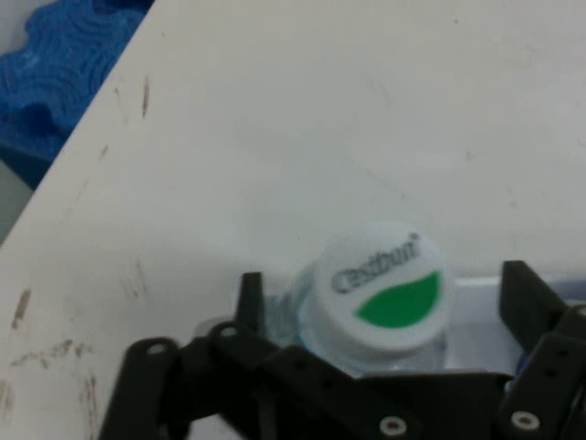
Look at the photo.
Q: What depth would a depth sensor at the camera report for the spot at column 139, row 101? Answer in centimetres. Number only.
A: 37.7
Q: Find out if the spot at column 488, row 367 is farther than 20cm from the camera
Return a boolean.
A: True
Q: The spot at column 36, row 380 — depth? Answer in centimetres. Number only.
A: 30.6
Q: Quick one: depth of the spot at column 233, row 231? Answer in centimetres. Number only.
A: 33.7
Q: How far off is the spot at column 103, row 281 from whoever took this picture? Answer in centimetres. Number only.
A: 32.7
Q: What distance separates the spot at column 31, row 203 from the camera? Answer in centimetres. Number only.
A: 34.8
